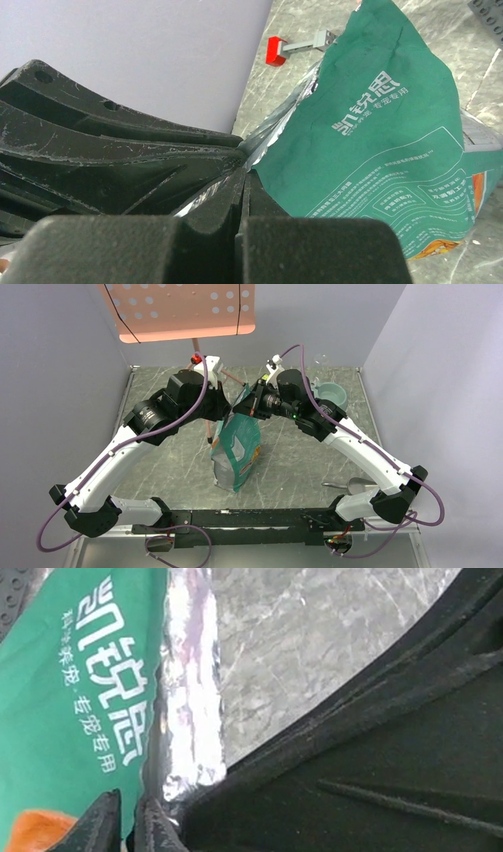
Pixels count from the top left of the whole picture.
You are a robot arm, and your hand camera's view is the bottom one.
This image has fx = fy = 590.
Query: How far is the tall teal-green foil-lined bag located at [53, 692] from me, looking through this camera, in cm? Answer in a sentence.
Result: From the lens, the tall teal-green foil-lined bag located at [53, 692] is about 18.5 centimeters away.
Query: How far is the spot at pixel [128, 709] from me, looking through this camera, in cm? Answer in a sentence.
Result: From the lens, the spot at pixel [128, 709] is about 16.4 centimeters away.
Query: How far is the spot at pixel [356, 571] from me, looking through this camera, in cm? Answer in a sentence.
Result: From the lens, the spot at pixel [356, 571] is about 65.3 centimeters away.
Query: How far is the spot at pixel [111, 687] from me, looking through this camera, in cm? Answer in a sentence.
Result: From the lens, the spot at pixel [111, 687] is about 16.9 centimeters away.
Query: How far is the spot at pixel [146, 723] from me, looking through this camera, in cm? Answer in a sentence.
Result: From the lens, the spot at pixel [146, 723] is about 15.6 centimeters away.
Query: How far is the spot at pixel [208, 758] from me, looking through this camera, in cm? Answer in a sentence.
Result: From the lens, the spot at pixel [208, 758] is about 14.7 centimeters away.
